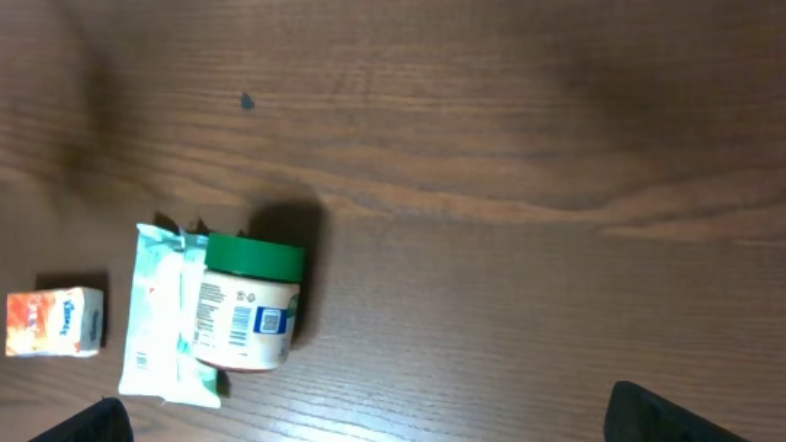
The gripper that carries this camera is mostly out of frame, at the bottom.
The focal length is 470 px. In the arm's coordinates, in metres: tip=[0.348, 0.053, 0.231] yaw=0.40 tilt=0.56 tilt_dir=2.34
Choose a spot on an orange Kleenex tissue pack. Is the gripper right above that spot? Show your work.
Orange Kleenex tissue pack: at (53, 317)
Spot straight below the gripper: (434, 340)
Offset right in the image ≈ -0.287 m
Offset up in the image ≈ 0.012 m
Image right, in the arm's axes = (cos(yaw), sin(yaw)) = (cos(0.40), sin(0.40)) = (0.921, 0.389)
Image up, in the arm's axes = (-sin(yaw), cos(yaw)) = (-0.389, 0.921)
Move = offset right × image right + offset up × image up = -0.287 × (0.921, 0.389) + 0.012 × (-0.389, 0.921) = (-0.269, -0.101) m
Goal = tip + move = (0.348, 0.053) + (-0.269, -0.101) = (0.079, -0.048) m
Length of the move = √((-0.269)² + (-0.101)²) = 0.287 m
Lined up (within 0.02 m)? 0.287 ≥ 0.02, so no
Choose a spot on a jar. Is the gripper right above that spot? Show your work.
Jar: at (250, 285)
Spot straight below the gripper: (434, 340)
Offset right in the image ≈ -0.108 m
Offset up in the image ≈ 0.036 m
Image right, in the arm's axes = (cos(yaw), sin(yaw)) = (cos(0.40), sin(0.40)) = (0.921, 0.389)
Image up, in the arm's axes = (-sin(yaw), cos(yaw)) = (-0.389, 0.921)
Move = offset right × image right + offset up × image up = -0.108 × (0.921, 0.389) + 0.036 × (-0.389, 0.921) = (-0.113, -0.009) m
Goal = tip + move = (0.348, 0.053) + (-0.113, -0.009) = (0.235, 0.044) m
Length of the move = √((-0.113)² + (-0.009)²) = 0.113 m
Lined up (within 0.02 m)? 0.113 ≥ 0.02, so no
